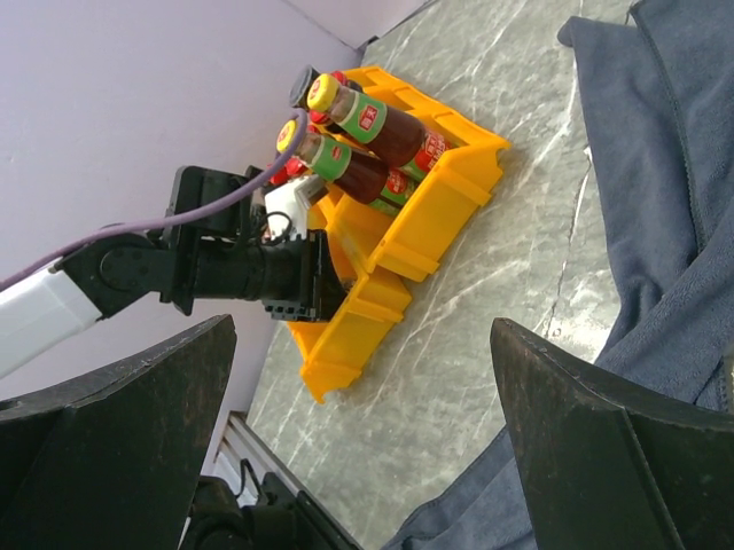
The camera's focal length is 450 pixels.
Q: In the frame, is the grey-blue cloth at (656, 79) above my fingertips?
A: Yes
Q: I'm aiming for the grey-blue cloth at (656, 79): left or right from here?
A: Right
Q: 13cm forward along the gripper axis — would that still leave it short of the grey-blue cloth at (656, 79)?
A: Yes
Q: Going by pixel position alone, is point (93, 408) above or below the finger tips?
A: Below
